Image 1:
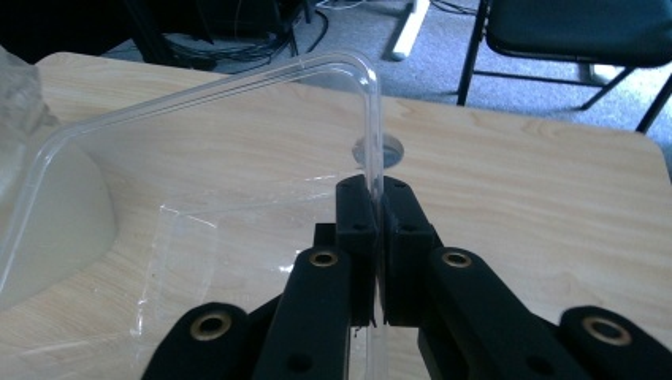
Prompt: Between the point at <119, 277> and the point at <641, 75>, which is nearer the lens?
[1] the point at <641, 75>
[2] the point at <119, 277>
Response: 2

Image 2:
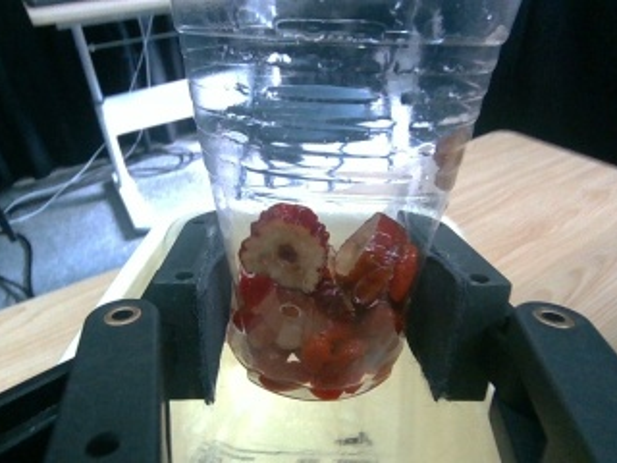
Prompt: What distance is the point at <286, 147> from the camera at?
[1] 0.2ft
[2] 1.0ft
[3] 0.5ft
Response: 1

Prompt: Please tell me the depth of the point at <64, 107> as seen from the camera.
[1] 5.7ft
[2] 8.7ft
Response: 1

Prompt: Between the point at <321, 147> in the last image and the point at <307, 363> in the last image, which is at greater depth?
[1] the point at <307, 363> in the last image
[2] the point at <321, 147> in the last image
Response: 1

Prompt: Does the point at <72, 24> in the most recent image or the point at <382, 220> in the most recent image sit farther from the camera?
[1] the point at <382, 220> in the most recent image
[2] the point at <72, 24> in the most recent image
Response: 2

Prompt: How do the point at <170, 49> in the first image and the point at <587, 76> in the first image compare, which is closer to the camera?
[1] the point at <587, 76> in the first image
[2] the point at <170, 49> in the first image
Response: 1

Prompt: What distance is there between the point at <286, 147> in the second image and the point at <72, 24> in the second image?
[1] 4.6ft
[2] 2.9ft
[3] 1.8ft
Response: 1

